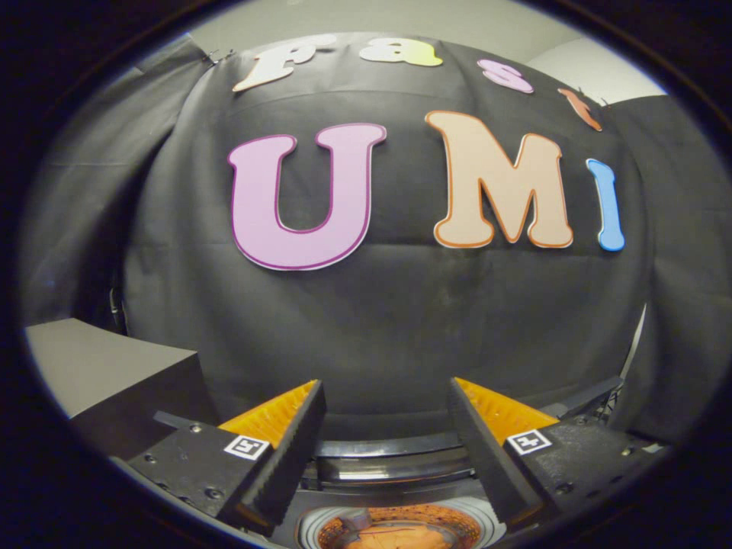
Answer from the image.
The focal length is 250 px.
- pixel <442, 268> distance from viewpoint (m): 0.40
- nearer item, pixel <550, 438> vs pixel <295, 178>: pixel <550, 438>
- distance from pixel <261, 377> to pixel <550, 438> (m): 0.49
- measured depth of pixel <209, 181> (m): 0.42
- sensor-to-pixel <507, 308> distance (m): 0.41
